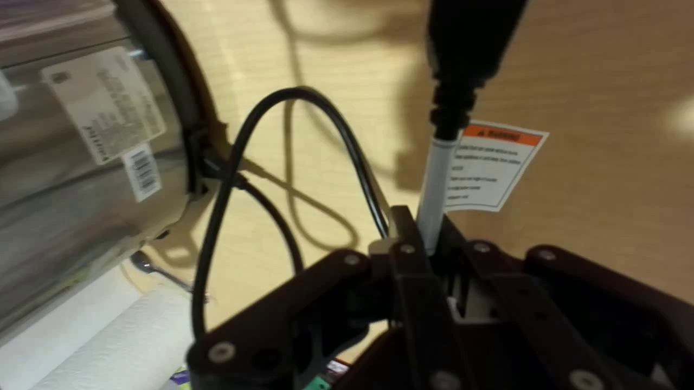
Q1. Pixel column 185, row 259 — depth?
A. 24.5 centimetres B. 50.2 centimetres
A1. B

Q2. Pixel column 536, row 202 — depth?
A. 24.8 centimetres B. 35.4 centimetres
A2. A

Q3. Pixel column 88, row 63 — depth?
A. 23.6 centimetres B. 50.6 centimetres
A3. A

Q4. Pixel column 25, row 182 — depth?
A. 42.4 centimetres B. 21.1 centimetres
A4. B

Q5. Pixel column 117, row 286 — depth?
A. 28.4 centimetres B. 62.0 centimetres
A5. B

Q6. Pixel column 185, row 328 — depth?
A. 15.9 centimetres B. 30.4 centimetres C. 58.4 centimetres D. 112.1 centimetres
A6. C

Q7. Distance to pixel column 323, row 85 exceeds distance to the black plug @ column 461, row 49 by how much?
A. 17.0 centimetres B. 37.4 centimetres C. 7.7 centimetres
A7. A

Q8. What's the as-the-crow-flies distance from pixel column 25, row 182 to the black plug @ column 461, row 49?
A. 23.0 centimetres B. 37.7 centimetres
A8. A

